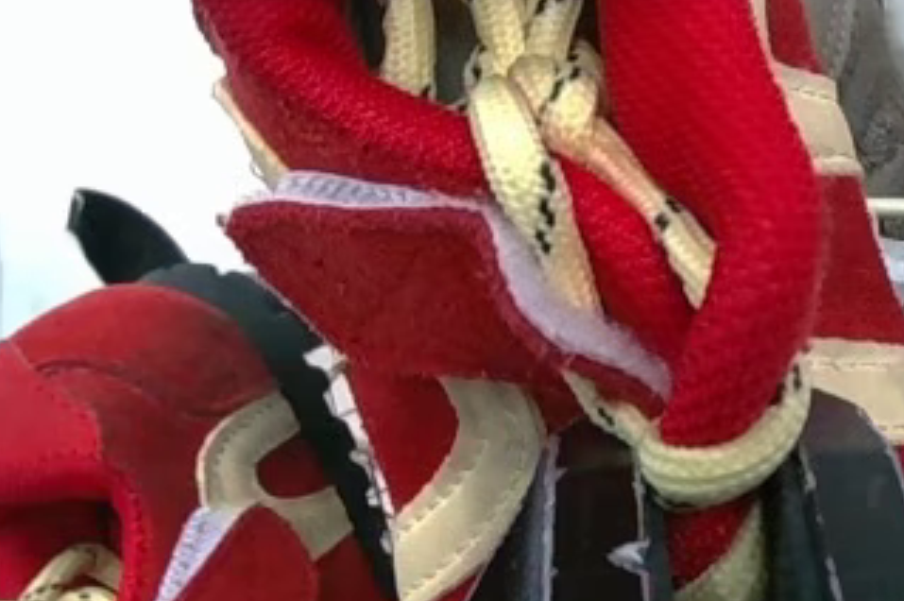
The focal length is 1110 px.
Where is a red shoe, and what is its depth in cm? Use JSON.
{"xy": [503, 253], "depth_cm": 7.7}
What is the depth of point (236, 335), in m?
0.21
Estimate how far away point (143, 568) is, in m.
0.18
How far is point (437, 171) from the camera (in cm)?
8.1
